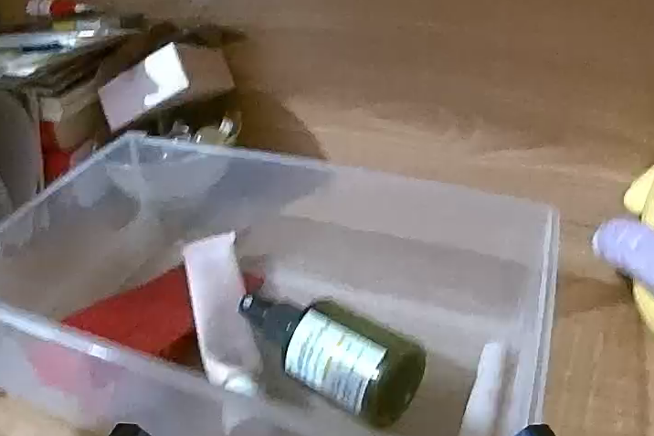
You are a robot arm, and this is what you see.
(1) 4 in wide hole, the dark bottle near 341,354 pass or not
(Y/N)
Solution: Y
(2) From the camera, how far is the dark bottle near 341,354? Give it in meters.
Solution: 0.231 m
